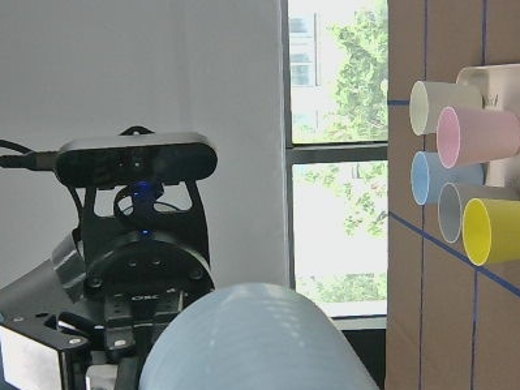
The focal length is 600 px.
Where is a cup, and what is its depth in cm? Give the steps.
Pixel: (505, 231)
Opposite edges: (510, 201), (510, 260)
Span in pixels = 260 - 201 = 59 px
Physical span ≈ 6.5 cm
Distance from the camera = focal length * physical span / span in pixels = 600 * 6.5 / 59 = 66.1 cm
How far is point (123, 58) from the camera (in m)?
2.296
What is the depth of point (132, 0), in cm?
225.0
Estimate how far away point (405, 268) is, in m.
1.250
